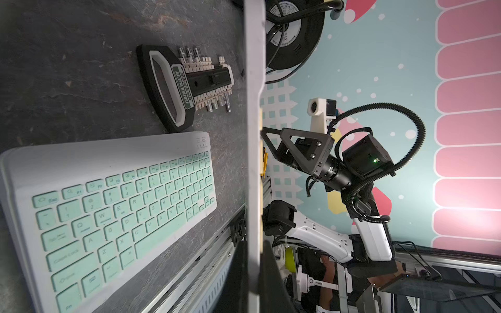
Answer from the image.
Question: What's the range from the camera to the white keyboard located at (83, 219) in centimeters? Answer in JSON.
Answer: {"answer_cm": 16.9}

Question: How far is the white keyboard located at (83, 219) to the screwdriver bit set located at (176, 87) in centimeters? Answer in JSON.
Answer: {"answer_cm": 18.8}

